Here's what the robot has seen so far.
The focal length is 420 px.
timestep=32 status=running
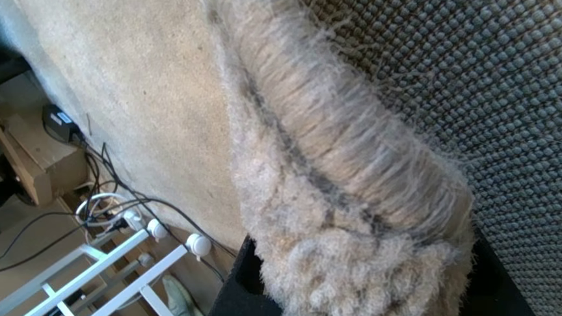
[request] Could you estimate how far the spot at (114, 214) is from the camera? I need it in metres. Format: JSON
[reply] {"value_m": 1.223}
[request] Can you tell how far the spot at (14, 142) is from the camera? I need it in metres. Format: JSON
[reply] {"value_m": 1.079}
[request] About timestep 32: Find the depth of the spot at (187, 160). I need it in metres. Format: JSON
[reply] {"value_m": 0.684}
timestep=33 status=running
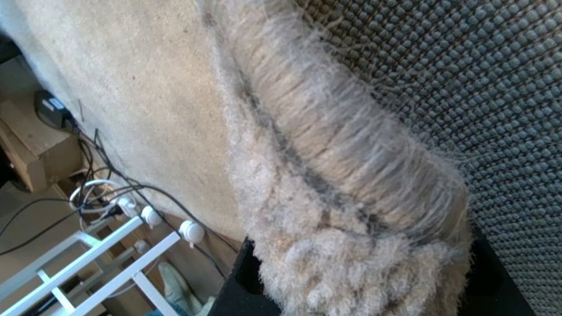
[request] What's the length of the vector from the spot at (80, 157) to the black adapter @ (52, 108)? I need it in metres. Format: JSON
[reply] {"value_m": 0.253}
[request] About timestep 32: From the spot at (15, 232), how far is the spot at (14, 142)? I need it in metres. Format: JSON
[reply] {"value_m": 0.706}
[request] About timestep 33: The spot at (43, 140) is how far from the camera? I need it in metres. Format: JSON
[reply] {"value_m": 1.070}
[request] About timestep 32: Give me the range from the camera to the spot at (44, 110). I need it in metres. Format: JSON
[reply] {"value_m": 1.071}
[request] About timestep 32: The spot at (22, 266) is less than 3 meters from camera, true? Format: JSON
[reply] {"value": true}
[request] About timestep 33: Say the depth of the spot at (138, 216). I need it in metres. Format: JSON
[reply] {"value_m": 1.035}
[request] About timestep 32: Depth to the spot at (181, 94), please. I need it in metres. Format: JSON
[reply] {"value_m": 0.560}
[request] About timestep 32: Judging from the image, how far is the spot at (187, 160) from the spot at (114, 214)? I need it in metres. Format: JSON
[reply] {"value_m": 0.647}
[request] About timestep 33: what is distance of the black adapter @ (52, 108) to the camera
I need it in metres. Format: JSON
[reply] {"value_m": 1.037}
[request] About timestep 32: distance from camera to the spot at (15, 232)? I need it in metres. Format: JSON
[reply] {"value_m": 1.617}
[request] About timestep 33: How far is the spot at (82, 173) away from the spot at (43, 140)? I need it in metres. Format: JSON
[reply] {"value_m": 0.305}
